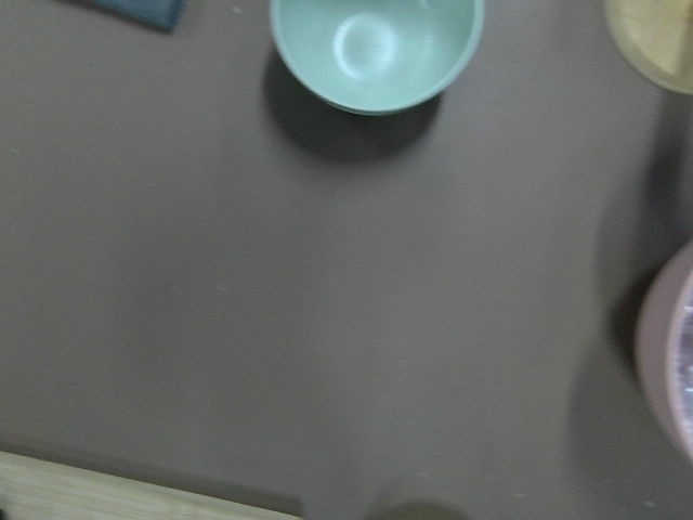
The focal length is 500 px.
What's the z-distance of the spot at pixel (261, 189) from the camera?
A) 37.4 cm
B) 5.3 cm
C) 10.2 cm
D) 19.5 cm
A)
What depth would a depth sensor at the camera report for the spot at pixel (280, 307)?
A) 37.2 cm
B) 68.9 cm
A)
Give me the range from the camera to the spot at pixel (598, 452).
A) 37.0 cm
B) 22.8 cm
A)
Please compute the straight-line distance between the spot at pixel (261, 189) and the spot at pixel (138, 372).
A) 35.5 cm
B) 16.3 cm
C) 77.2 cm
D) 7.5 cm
B)
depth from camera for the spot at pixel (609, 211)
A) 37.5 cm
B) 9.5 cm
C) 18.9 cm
A)
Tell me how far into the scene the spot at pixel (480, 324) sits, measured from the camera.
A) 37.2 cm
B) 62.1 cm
A)
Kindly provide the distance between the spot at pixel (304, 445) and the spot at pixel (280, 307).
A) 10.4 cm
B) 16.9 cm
A)
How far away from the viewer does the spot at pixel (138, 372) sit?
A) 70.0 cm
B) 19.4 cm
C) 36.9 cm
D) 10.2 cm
C)
